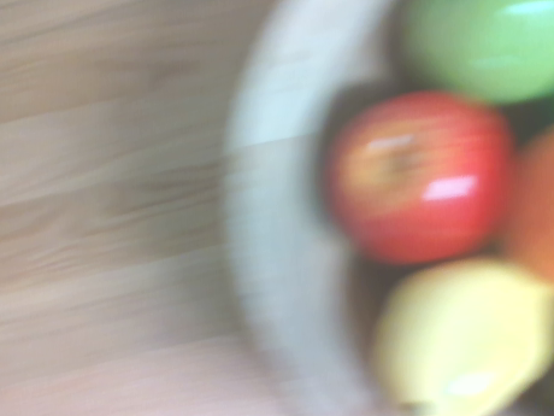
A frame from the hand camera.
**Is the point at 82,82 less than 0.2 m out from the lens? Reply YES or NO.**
NO

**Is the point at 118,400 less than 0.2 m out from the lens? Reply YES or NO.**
NO

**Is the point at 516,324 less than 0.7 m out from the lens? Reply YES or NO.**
YES

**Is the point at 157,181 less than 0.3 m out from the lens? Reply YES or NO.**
NO

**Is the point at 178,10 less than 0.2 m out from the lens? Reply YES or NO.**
NO

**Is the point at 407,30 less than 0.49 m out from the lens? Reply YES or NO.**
YES

